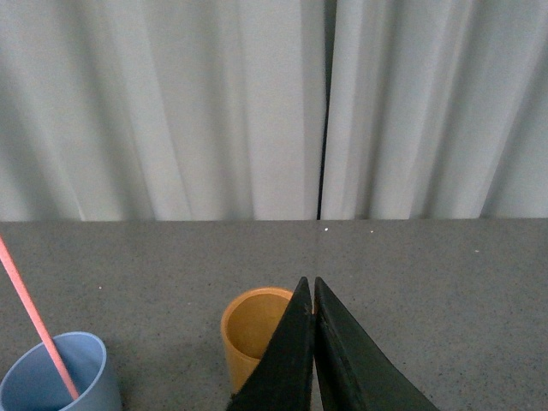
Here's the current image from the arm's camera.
Looking at the gripper, is the blue cup off to its left or its right?
Left.
How far does the TCP still need to travel forward to reach the level of the blue cup in centimeters?
About 10.1 cm.
State the up/down offset of the blue cup from the gripper's pointing line in the gripper frame. I need it in centimeters.
20.9 cm down.
